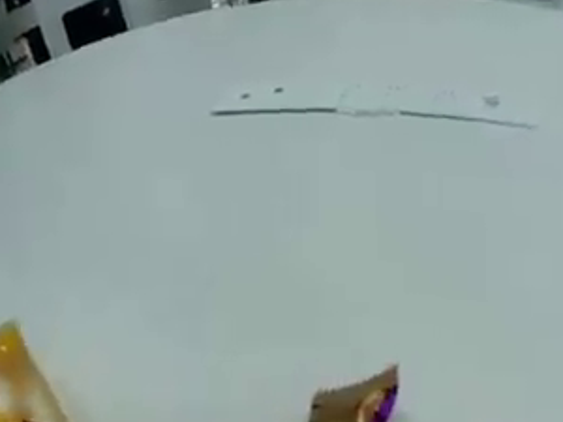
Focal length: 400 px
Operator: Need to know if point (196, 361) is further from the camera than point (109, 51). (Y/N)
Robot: N
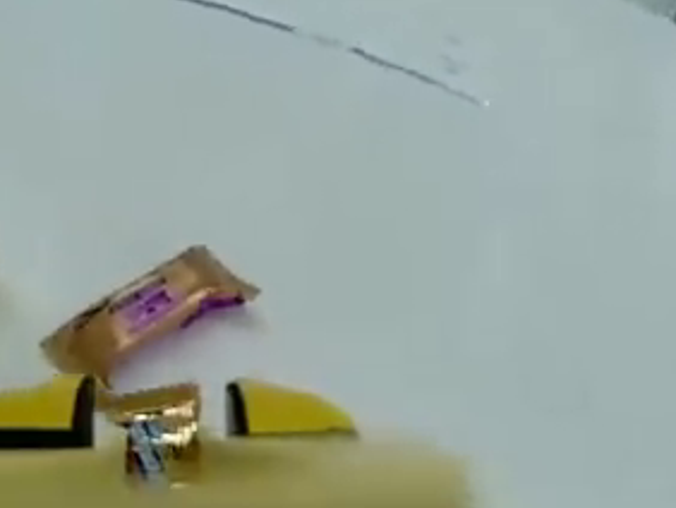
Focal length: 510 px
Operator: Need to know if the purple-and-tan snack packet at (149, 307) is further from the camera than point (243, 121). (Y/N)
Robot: N
